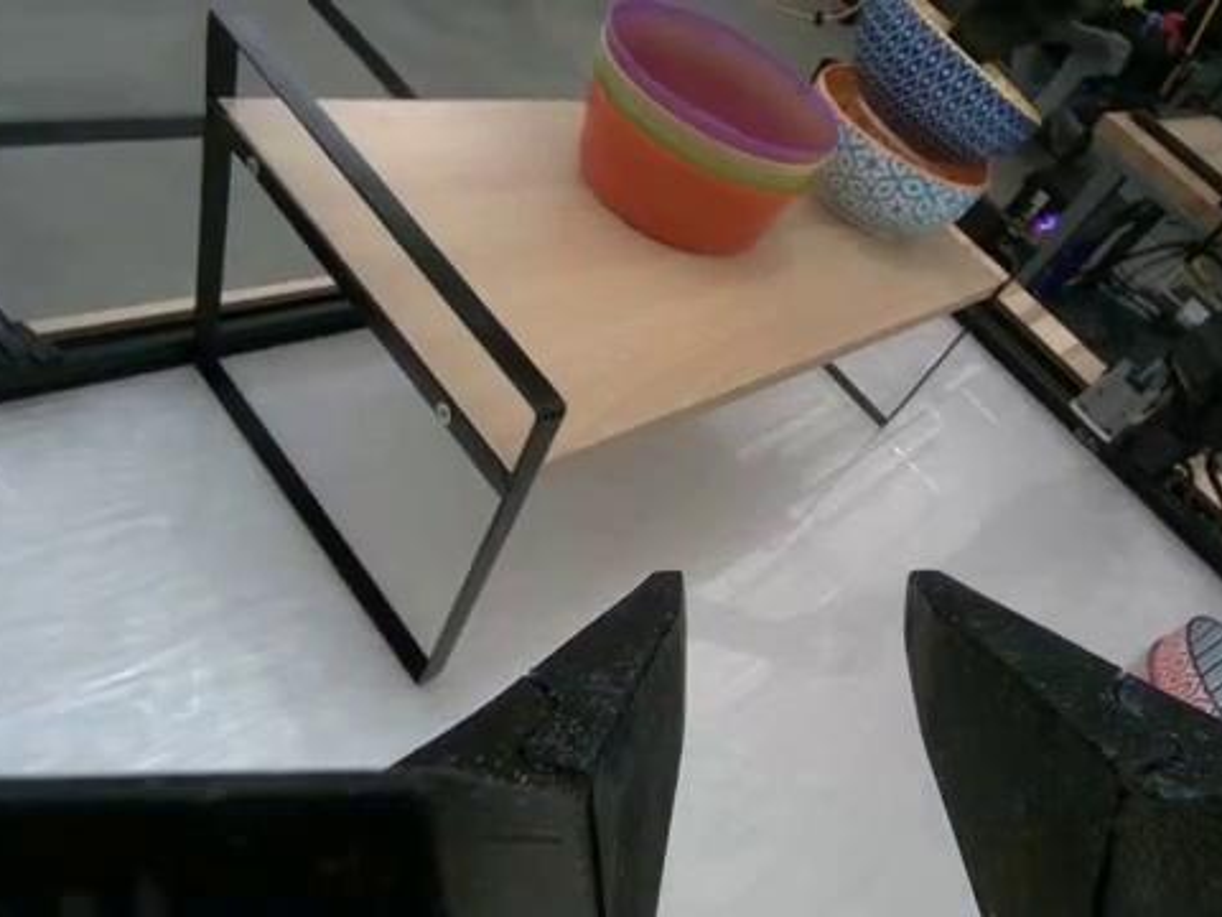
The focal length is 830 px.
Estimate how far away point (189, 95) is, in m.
1.741
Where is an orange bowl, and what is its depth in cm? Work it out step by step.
Position in the image: (706, 215)
Edge pixels: (583, 138), (761, 236)
Span in pixels = sqrt((761 - 583)^2 + (236 - 138)^2) = 203 px
Actual span: about 9.3 cm
Distance from the camera = focal length * actual span / span in pixels = 830 * 9.3 / 203 = 38.0 cm
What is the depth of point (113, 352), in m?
0.373
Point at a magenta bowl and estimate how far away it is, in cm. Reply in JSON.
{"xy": [719, 80], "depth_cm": 40.7}
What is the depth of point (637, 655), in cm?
7.8
